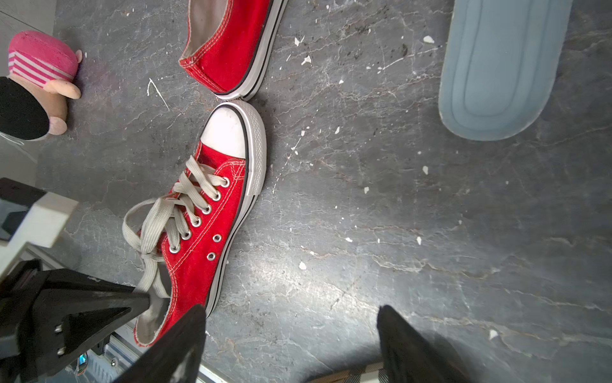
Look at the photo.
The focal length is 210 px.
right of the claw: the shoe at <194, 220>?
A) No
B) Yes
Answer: A) No
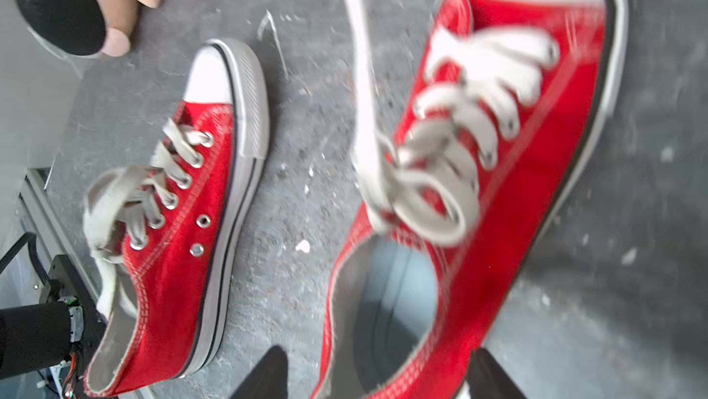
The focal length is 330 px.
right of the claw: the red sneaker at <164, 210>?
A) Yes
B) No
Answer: B) No
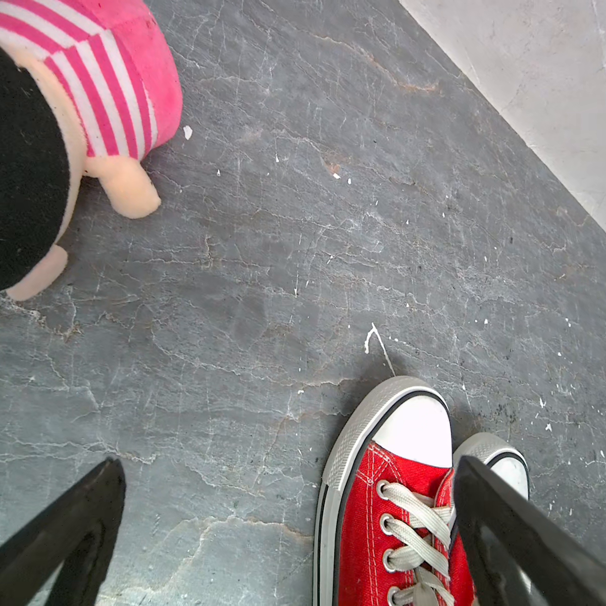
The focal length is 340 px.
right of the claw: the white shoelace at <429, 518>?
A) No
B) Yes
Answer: B) Yes
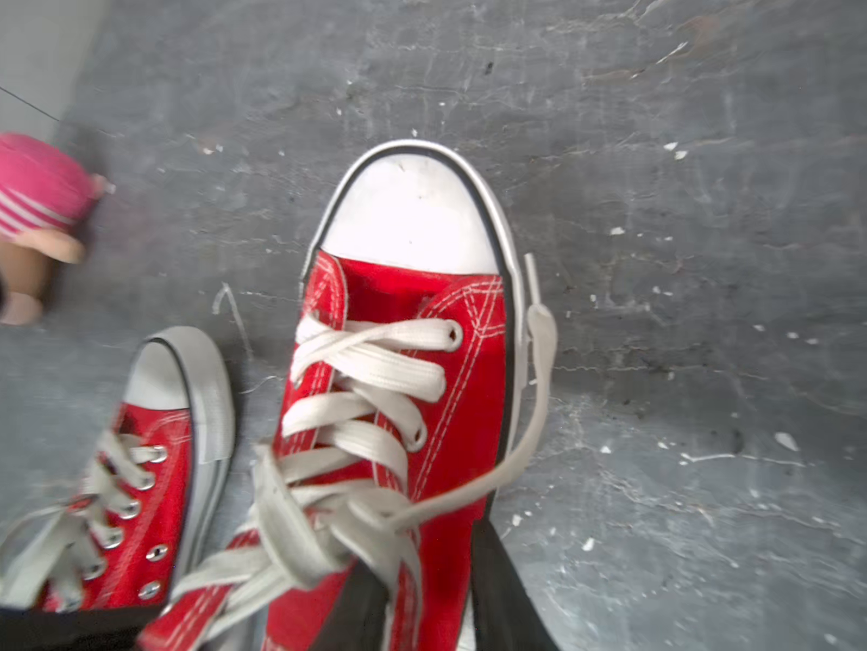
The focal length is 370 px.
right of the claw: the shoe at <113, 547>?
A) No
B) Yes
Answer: A) No
